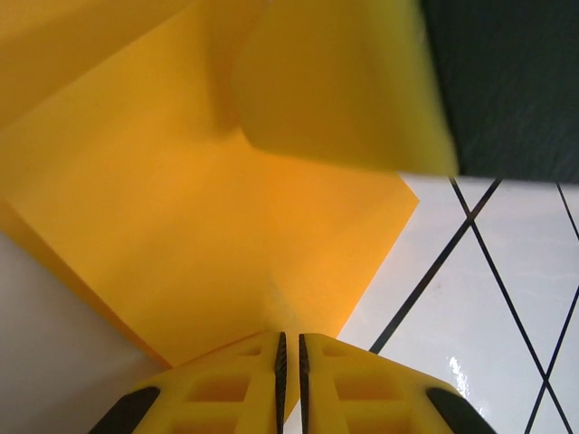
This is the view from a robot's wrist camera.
Find the distance between pixel (368, 266) and the camera. A rough figure will do.
Answer:
From the viewpoint of this photo, pixel (368, 266) is 5 inches away.
How much distance lies between pixel (533, 374) and pixel (430, 327), point to point? A rough figure will do.
Answer:
The distance of pixel (533, 374) from pixel (430, 327) is about 3 inches.
If I'm looking through this camera, how far away is pixel (248, 164)? A rough figure will do.
Answer:
The distance between the lens and pixel (248, 164) is 4 inches.
